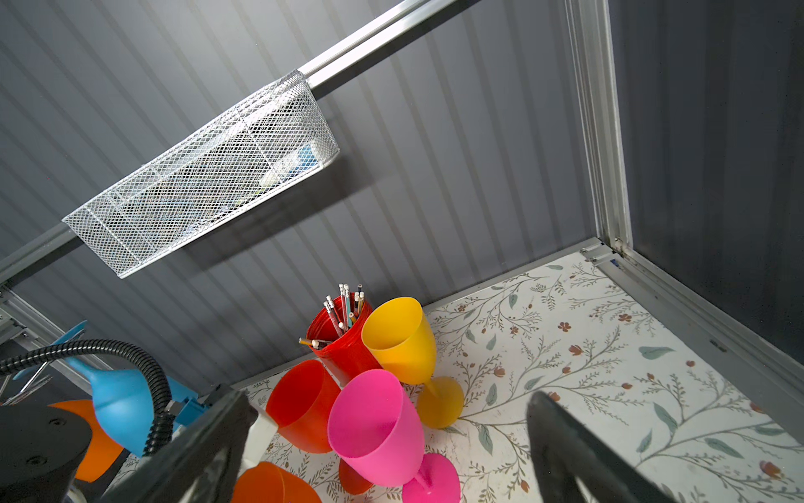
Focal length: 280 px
**my fingertips and the pink goblet near (375, 432): how far apart (cm)?**
approx 27.0 cm

**How far is it, along the gripper's heading, from the fingertips to the red pencil cup near (347, 359) (cm)?**
That'd be 23.7 cm.

**What direction, left or right, puts the gripper in line with the red pencil cup near (347, 359)?**
I'm going with left.

